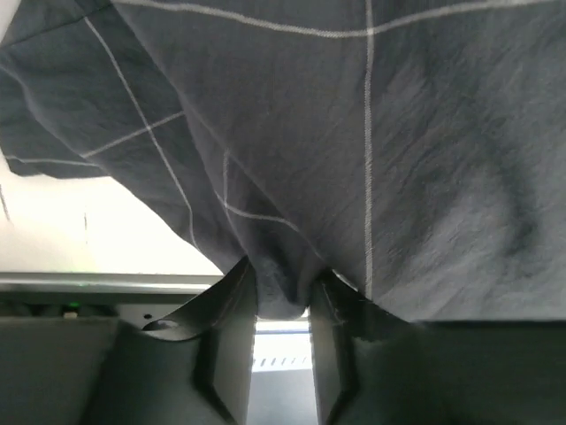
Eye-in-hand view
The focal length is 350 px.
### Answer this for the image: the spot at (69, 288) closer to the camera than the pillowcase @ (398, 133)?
No

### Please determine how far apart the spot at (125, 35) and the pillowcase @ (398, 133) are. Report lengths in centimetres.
roughly 10.1 centimetres

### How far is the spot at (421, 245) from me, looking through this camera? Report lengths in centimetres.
Approximately 12.2 centimetres.

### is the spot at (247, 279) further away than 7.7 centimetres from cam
Yes

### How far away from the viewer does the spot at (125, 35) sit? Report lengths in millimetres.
It's about 123 millimetres away.

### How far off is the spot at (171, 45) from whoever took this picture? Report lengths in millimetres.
Depth: 106 millimetres.

